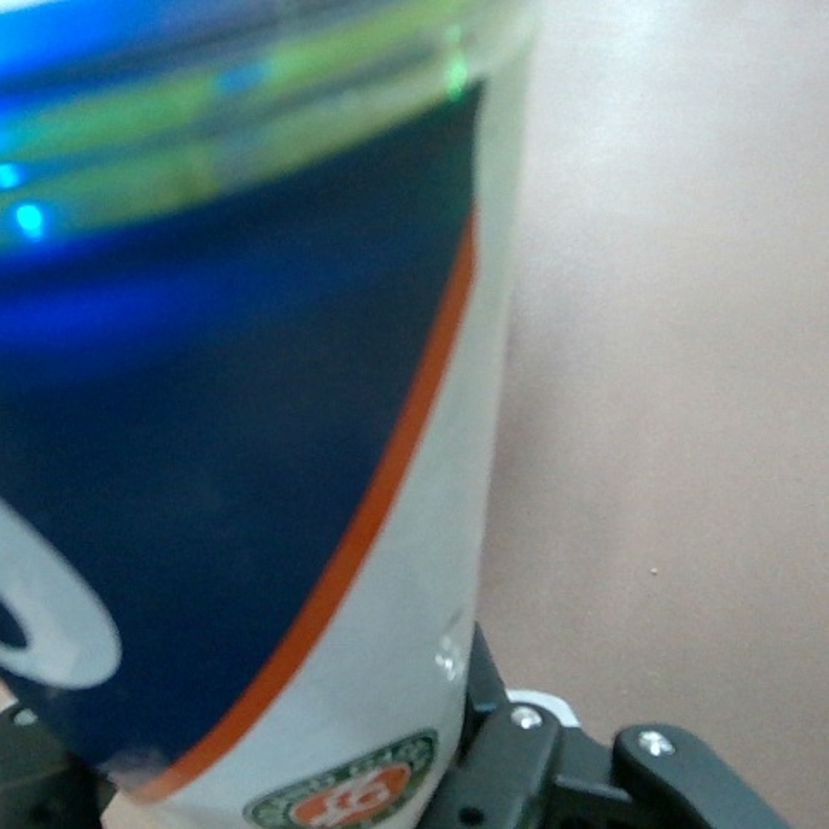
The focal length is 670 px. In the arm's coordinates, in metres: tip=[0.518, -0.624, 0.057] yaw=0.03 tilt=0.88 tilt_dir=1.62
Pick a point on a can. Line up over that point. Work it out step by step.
Can: pixel (187, 432)
Where the gripper would land: (323, 752)
Offset right in the picture: about 0.003 m
Offset up in the picture: about -0.036 m, ignoring height (the point only appears above the landing spot because of the viewpoint)
Picture right, in the arm's axes = (cos(yaw), sin(yaw)) = (cos(0.03), sin(0.03)) = (1.000, 0.030)
Picture up, in the arm's axes = (-sin(yaw), cos(yaw)) = (-0.030, 1.000)
Move = offset right * picture right + offset up * picture up = 0.003 * (1.000, 0.030) + (-0.036) * (-0.030, 1.000) = (0.004, -0.036) m
New position = tip + move = (0.518, -0.624) + (0.004, -0.036) = (0.522, -0.660) m
Distance to move = sqrt(0.004^2 + (-0.036)^2) = 0.036 m
Lined up to begin with (within 0.02 m)? 0.036 >= 0.02, so no
